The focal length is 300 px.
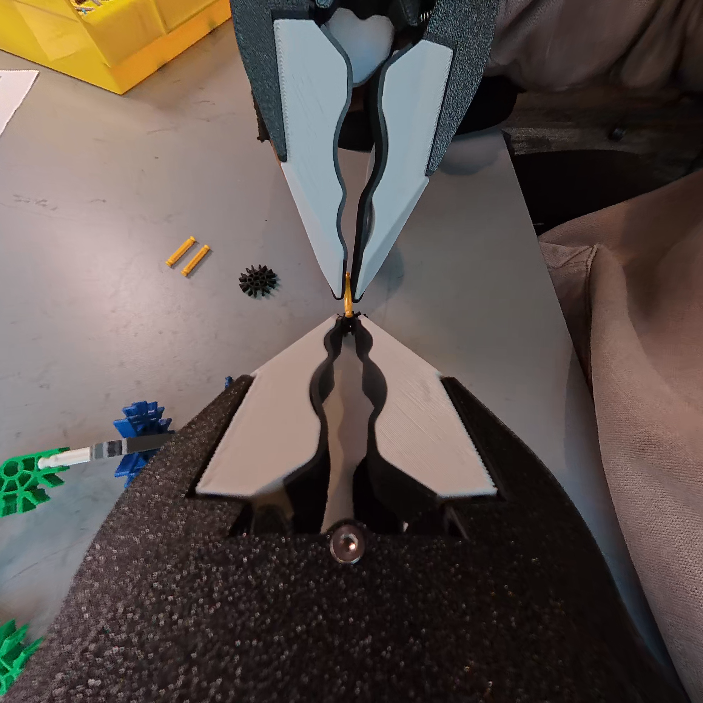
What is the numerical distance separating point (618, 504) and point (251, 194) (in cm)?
28.3

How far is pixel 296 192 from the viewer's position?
12.9 centimetres

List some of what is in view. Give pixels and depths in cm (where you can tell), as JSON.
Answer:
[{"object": "loose black connector", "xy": [258, 281], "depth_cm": 19.2}, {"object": "rod", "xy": [347, 290], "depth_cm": 15.7}, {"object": "yellow parts bin", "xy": [108, 36], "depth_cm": 22.8}, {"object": "small black toothed connector", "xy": [349, 327]}]

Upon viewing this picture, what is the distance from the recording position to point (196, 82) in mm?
279

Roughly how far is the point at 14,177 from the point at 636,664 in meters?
0.385

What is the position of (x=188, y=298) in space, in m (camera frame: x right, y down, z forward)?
(-0.102, -0.033, 0.190)

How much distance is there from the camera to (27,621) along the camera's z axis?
0.416 feet

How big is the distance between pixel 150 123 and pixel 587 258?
1.190 ft

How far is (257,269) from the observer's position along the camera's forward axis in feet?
0.655

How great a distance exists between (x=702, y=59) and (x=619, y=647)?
0.359 meters

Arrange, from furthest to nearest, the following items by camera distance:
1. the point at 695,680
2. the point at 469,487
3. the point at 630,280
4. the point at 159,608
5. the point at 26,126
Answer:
the point at 26,126, the point at 630,280, the point at 695,680, the point at 469,487, the point at 159,608

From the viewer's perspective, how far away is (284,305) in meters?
0.190

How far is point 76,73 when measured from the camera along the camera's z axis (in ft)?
0.877

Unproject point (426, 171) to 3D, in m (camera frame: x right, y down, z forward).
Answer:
(0.032, -0.077, 0.129)

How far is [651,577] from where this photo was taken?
12.2cm

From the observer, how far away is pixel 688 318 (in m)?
0.148

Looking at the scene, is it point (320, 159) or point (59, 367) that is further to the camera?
point (59, 367)

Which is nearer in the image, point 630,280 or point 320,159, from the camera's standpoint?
point 320,159
